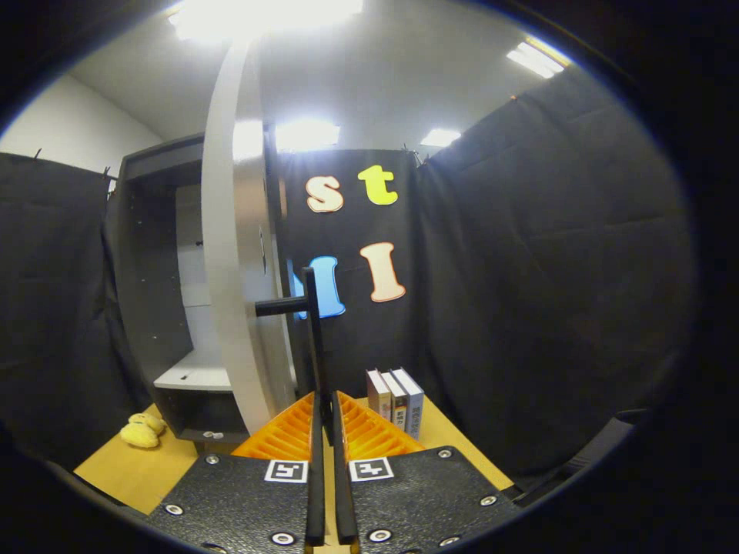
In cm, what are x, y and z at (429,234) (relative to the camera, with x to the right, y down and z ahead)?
(31.2, -24.7, 124.5)

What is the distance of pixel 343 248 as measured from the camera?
1213 millimetres

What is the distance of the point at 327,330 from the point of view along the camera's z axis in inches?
45.01

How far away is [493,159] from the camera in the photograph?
79.2 centimetres

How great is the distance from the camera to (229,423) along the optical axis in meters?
0.480

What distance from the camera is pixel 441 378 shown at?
3.733 ft

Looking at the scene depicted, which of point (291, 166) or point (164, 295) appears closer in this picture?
point (164, 295)

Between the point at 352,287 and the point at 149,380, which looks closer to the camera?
the point at 149,380

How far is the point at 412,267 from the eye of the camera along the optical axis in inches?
48.74

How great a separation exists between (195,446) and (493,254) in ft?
4.070

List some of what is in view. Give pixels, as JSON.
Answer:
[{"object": "cabinet door", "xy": [232, 254]}, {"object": "ceiling light panels", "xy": [266, 15]}]

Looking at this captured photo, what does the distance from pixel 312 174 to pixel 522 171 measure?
3.387 ft

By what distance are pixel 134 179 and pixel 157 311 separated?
0.390 meters

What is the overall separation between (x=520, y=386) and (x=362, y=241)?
1011mm

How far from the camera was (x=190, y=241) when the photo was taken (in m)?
0.621

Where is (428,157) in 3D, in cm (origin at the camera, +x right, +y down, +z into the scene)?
(36.1, -77.0, 125.6)

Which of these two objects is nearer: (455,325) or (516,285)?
(516,285)

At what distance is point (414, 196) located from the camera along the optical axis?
1.313 metres
